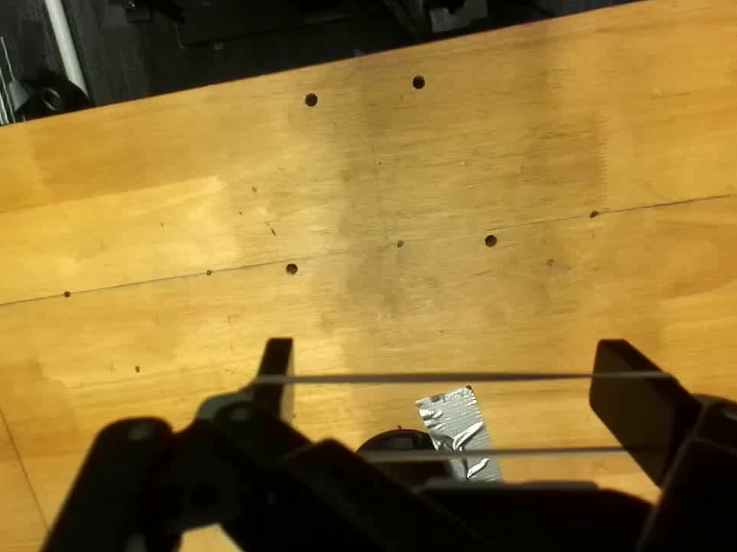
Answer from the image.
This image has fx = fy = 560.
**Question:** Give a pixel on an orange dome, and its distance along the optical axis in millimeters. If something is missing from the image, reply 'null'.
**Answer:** null

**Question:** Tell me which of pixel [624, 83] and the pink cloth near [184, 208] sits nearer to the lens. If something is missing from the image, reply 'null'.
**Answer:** null

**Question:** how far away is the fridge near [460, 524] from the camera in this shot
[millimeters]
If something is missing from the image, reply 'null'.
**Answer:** null

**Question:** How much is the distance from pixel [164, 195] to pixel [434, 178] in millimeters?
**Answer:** 212

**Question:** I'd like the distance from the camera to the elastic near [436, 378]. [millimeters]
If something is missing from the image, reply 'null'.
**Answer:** 470

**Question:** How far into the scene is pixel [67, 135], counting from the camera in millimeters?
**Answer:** 431

